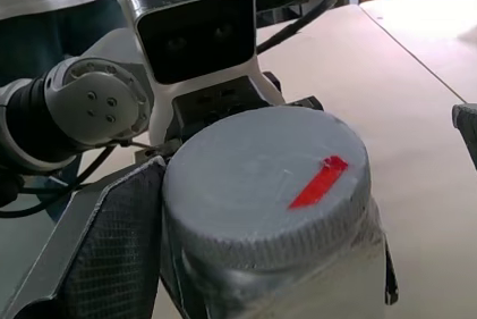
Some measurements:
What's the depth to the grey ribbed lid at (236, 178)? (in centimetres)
approximately 9.6 centimetres

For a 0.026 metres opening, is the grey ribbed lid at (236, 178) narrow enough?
no

